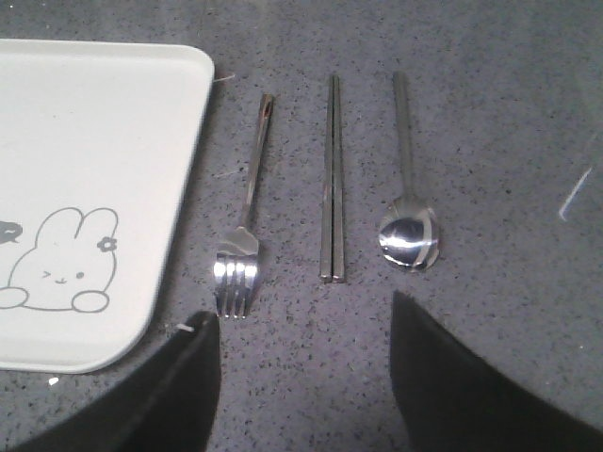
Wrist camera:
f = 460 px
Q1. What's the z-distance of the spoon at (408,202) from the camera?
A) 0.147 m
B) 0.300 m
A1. B)

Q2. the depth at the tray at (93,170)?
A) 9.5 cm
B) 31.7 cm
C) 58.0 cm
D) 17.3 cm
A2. B)

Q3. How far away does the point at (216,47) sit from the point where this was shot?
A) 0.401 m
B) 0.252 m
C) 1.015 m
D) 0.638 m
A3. A)

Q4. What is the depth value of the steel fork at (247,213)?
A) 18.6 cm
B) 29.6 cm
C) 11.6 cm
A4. B)

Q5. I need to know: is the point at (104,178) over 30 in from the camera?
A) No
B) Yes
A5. A)

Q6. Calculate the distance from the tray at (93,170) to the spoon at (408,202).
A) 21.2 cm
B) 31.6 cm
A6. A)

